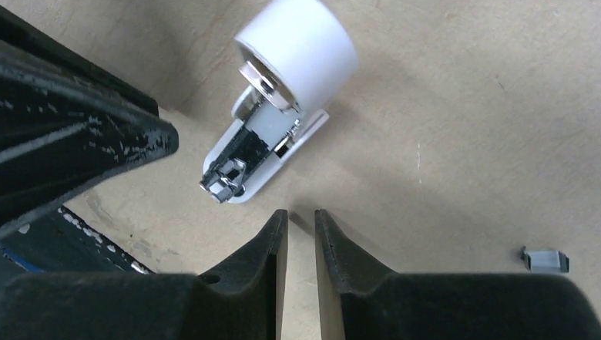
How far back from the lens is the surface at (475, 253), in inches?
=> 5.4
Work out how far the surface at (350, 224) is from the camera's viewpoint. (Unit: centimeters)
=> 15.0
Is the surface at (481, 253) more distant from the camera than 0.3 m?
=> No
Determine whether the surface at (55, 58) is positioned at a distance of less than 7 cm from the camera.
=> No
